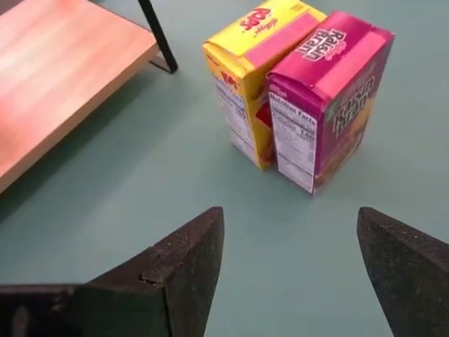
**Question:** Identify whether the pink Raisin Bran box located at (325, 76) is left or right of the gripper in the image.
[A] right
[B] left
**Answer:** A

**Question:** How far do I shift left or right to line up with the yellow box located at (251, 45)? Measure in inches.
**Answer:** left by 0.7 inches

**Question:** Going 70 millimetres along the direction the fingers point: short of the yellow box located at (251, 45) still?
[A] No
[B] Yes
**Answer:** B

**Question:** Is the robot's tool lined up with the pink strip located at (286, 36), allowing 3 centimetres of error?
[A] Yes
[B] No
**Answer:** B

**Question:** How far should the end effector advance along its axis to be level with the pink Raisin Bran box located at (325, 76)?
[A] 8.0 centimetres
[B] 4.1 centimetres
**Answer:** A

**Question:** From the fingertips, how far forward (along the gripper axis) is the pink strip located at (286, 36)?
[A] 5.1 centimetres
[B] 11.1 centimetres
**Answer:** B

